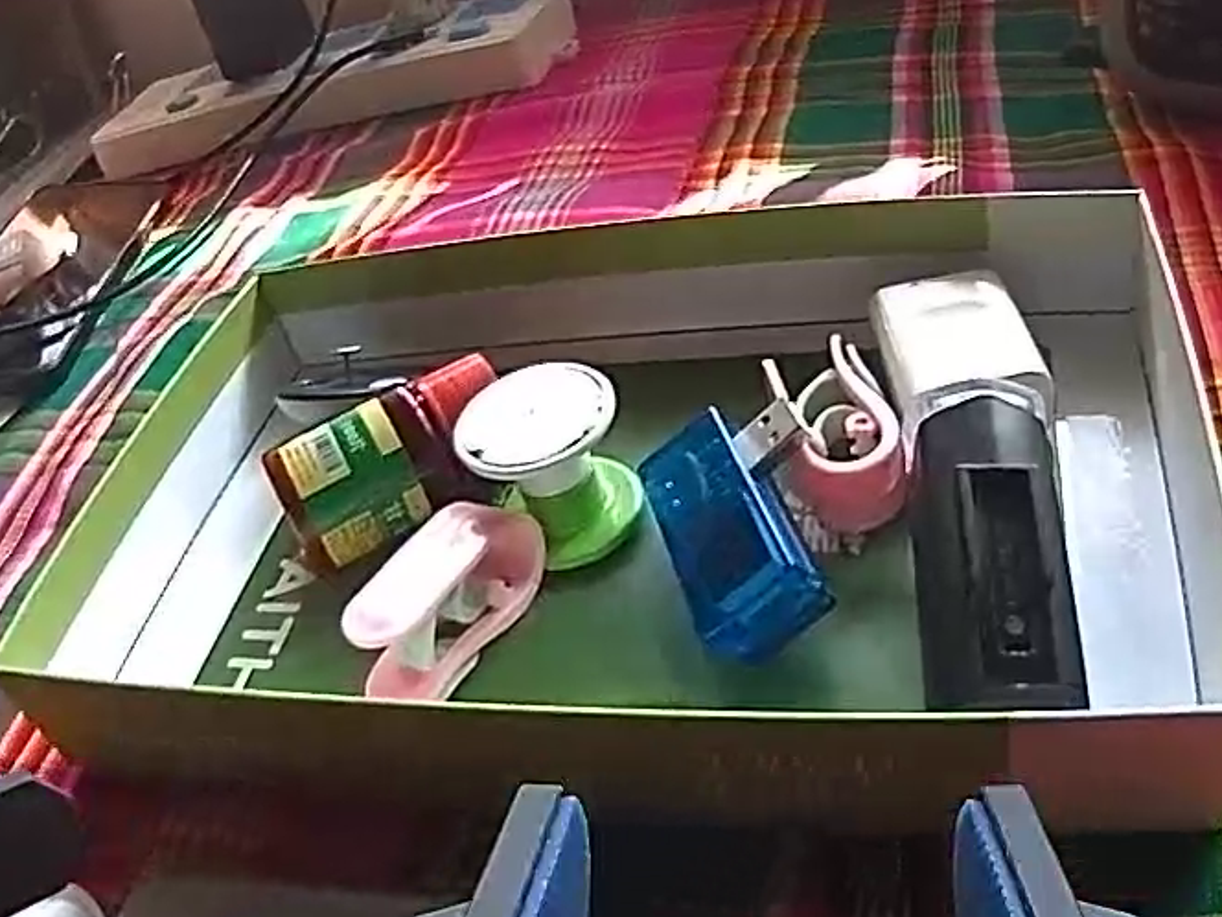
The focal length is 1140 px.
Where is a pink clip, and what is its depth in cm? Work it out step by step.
Location: (466, 566)
Edge pixels: (393, 555), (488, 642)
Apparent size = sqrt((488 - 393)**2 + (642 - 555)**2) = 129 px
Physical size ~ 2.6 cm
Depth = focal length * physical size / apparent size = 1140 * 2.6 / 129 = 23.0 cm
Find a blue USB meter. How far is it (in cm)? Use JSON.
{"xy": [751, 582], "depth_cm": 20.6}
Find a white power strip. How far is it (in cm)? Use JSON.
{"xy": [495, 41], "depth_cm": 44.3}
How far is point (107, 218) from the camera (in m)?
0.426
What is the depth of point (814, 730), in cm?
16.3
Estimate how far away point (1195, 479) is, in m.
0.202
